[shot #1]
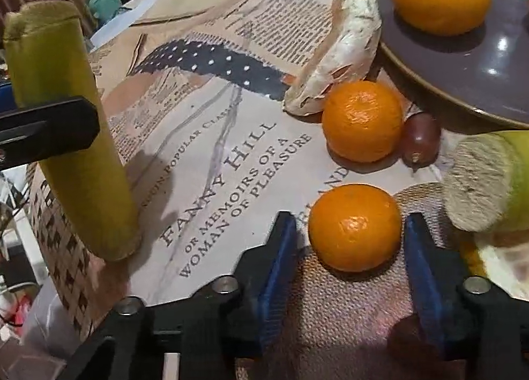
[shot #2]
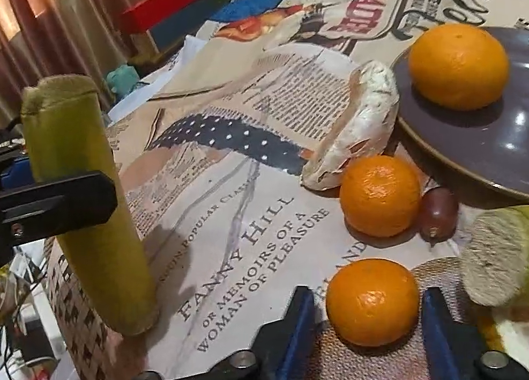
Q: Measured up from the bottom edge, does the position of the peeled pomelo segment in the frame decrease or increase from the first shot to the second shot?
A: decrease
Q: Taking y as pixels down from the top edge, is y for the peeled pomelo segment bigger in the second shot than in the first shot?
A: yes
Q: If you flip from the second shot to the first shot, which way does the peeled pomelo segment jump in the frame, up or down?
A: up
